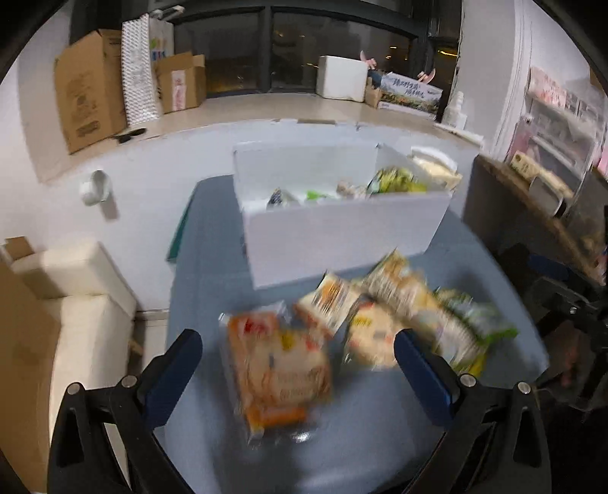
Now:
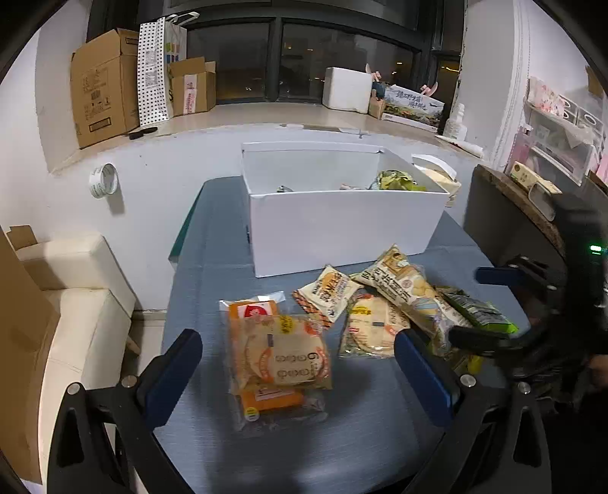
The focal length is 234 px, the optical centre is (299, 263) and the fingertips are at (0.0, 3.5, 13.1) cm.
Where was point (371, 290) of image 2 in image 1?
[372, 298]
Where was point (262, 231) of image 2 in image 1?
[259, 245]
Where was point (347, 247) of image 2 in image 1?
[346, 253]
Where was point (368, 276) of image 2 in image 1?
[369, 284]
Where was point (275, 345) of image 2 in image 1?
[277, 364]
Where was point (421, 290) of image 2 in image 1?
[423, 301]
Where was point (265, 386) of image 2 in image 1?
[269, 404]
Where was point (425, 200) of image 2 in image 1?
[427, 202]
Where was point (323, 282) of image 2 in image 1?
[323, 293]
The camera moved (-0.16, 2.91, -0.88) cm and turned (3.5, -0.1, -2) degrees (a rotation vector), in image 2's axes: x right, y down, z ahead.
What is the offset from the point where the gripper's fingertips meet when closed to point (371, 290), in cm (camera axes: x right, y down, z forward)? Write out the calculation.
Match in image 1: (372, 298)
Lens distortion: small
With the camera's turn undone = (372, 298) rotated by (-3.5, 0.1, 2) degrees = (372, 315)
Disparity in y = 315 - 290 = 25 px
Pixels from centre = 315 - 263 = 52 px
Depth = (focal length * move down - pixels from centre * move ahead) / disparity = (234 * 2.91 - 52 * (-0.88)) / 25 = (680.94 - (-45.76)) / 25 = 726.7 / 25 = 29.1 cm
Right of the camera: about 9.2 cm
Down from the camera: about 3.4 cm
From the fingertips = (right, down, depth) - fingertips = (9.2, 3.4, 29.1) - (0.0, 3.5, 13.1) = (9.2, -0.1, 16.0) cm
Would the fingertips close on that exact spot? no
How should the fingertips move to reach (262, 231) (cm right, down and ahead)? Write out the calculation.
Match in image 1: (259, 245)
Lens distortion: small
With the camera's turn undone = (259, 245) rotated by (-3.5, 0.1, 2) degrees = (260, 258)
Disparity in y = 258 - 231 = 27 px
Pixels from centre = 258 - 263 = -5 px
Depth = (focal length * move down - pixels from centre * move ahead) / disparity = (234 * 2.91 - (-5) * (-0.88)) / 27 = (680.94 - 4.4) / 27 = 676.54 / 27 = 25.1 cm
Right of the camera = (x - centre x) * depth / focal length = (262 - 299) * 25.1 / 234 = -4.0 cm
Down from the camera = (y - centre y) * depth / focal length = (231 - 263) * 25.1 / 234 = -3.4 cm
From the fingertips = (right, down, depth) - fingertips = (-4.0, -3.4, 25.1) - (0.0, 3.5, 13.1) = (-4.0, -6.9, 12.0) cm
Would the fingertips close on that exact spot? no
